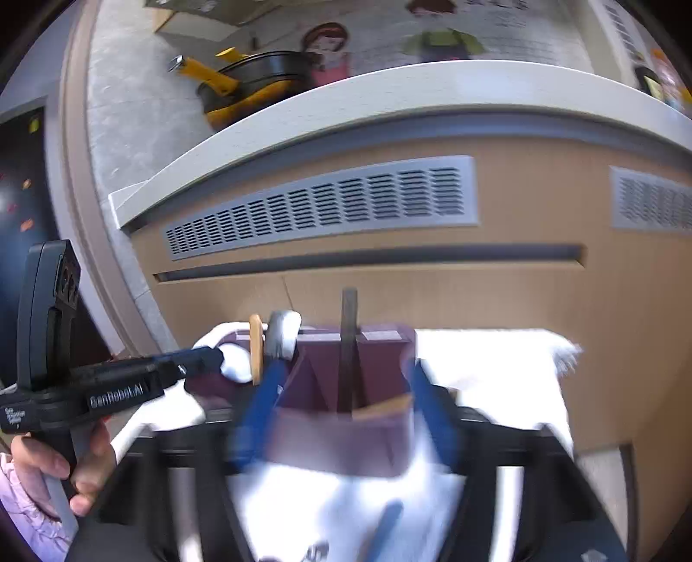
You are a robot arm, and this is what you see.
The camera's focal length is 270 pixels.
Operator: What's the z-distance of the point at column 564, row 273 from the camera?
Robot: 25.4cm
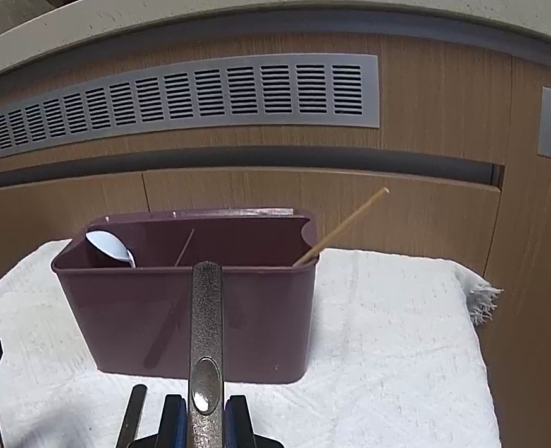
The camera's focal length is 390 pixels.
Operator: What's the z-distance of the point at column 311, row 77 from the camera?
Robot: 39.7cm
